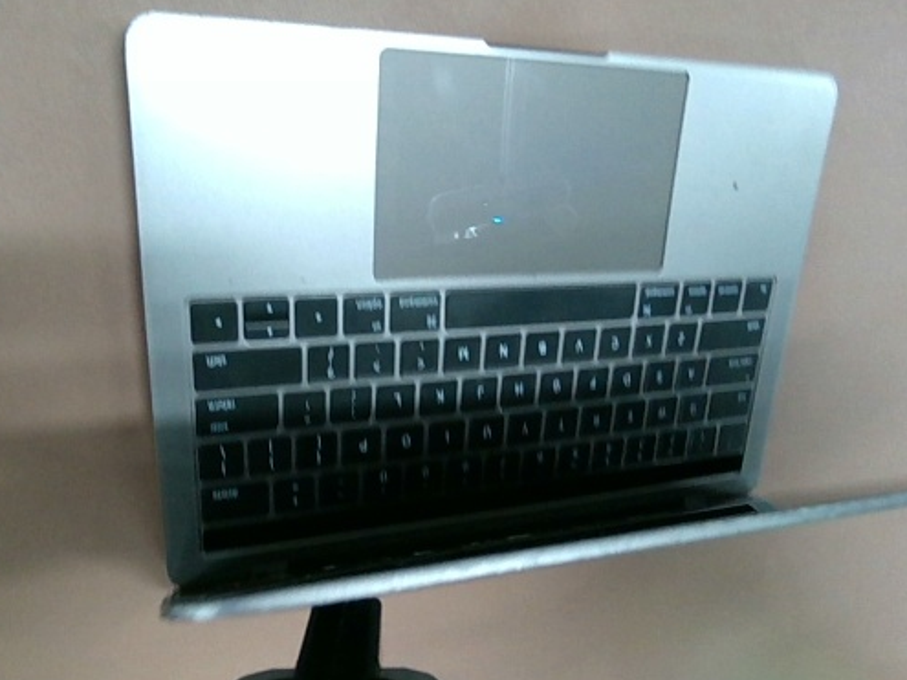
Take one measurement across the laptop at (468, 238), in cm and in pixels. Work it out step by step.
Real size: about 21.7 cm
Edges: (443, 581), (483, 40)
Apparent size = sqrt((483 - 443)^2 + (581 - 40)^2) = 542 px
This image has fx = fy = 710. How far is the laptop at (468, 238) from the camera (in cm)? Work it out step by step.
Distance from the camera = focal length * real size / apparent size = 710 * 21.7 / 542 = 28.4 cm
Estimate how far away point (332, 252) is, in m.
0.263
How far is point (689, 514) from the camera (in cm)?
36.7
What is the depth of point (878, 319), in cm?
38.0
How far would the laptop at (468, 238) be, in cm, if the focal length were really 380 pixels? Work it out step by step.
Distance from the camera = focal length * real size / apparent size = 380 * 21.7 / 542 = 15.2 cm
